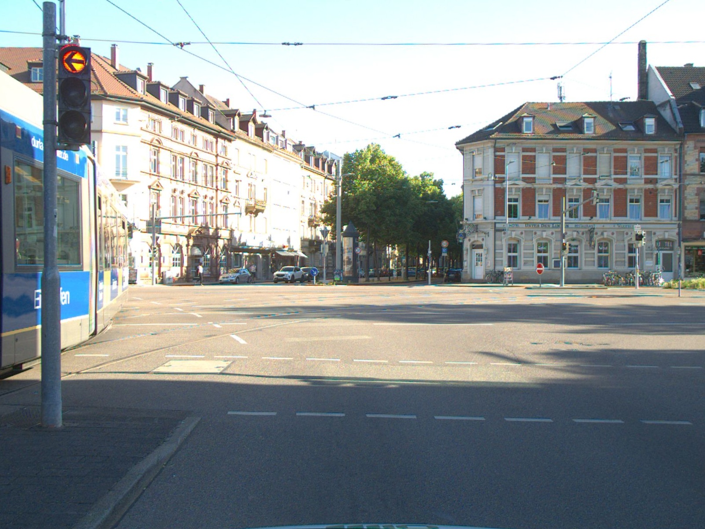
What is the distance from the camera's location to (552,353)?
12.0m

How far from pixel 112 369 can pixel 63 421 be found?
3343 millimetres

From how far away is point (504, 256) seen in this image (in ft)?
190

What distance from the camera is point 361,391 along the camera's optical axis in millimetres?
8290

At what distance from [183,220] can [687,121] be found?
4486 cm

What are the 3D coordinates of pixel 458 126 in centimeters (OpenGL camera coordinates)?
(335, 416, -2259)

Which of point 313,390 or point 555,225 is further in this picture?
point 555,225

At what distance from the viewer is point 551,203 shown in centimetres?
5811

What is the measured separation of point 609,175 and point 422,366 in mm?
52909

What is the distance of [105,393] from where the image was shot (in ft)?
25.3

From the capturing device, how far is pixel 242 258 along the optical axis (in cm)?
7891

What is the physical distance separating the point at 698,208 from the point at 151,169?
45667 millimetres

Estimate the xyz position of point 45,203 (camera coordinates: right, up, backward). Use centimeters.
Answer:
(-260, 50, -600)

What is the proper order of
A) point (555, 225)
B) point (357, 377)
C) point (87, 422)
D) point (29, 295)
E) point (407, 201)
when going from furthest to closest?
point (407, 201) > point (555, 225) > point (357, 377) > point (29, 295) > point (87, 422)

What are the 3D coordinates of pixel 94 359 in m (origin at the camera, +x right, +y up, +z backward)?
(-3.71, -1.30, -10.21)

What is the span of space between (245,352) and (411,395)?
410cm

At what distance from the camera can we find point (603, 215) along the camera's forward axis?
61.7m

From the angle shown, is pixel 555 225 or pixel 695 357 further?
pixel 555 225

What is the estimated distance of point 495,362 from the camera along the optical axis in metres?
10.9

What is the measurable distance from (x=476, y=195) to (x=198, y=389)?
174 ft

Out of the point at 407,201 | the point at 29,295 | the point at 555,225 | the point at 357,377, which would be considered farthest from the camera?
the point at 407,201

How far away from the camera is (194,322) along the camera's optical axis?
16631 mm

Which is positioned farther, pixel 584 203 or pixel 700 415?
pixel 584 203
